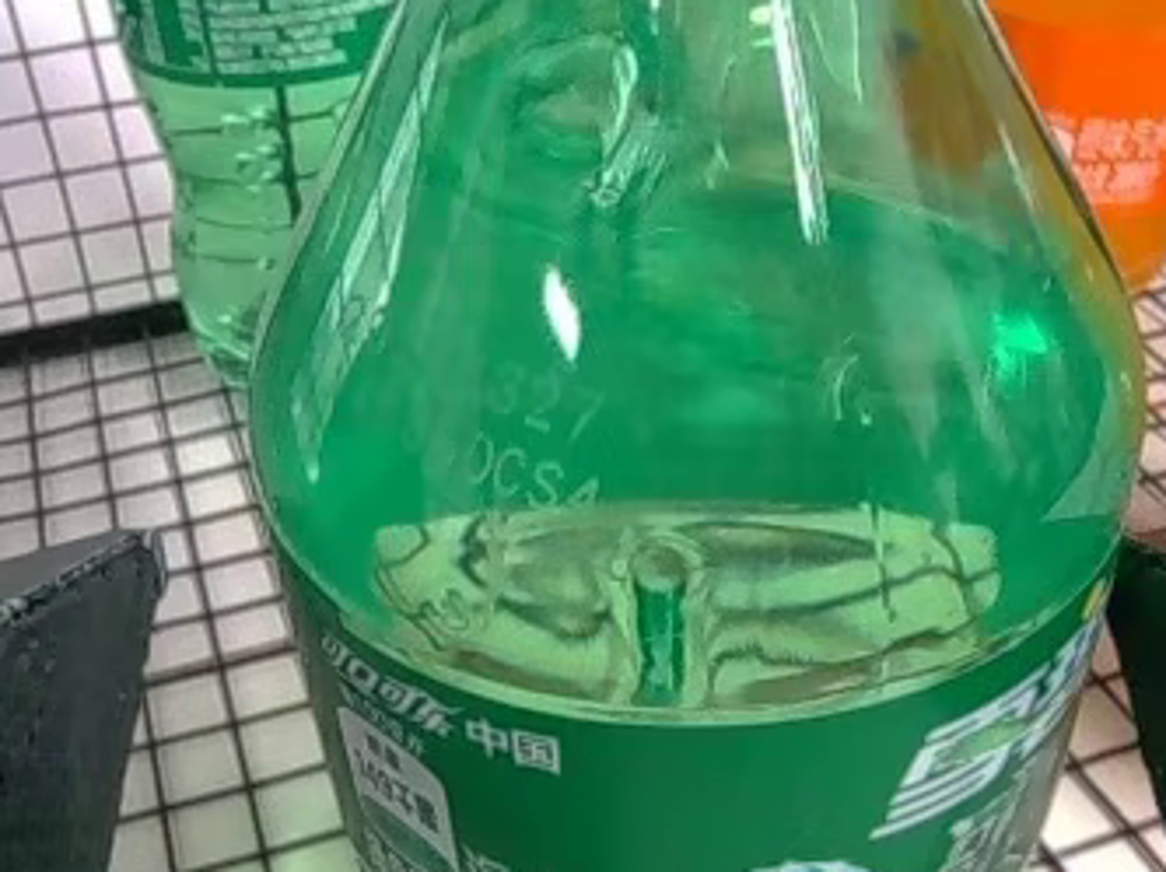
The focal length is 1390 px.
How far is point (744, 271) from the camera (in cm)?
7.9
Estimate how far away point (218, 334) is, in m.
0.262
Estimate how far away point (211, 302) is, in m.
0.256
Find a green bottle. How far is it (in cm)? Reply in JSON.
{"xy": [702, 362], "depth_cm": 7.9}
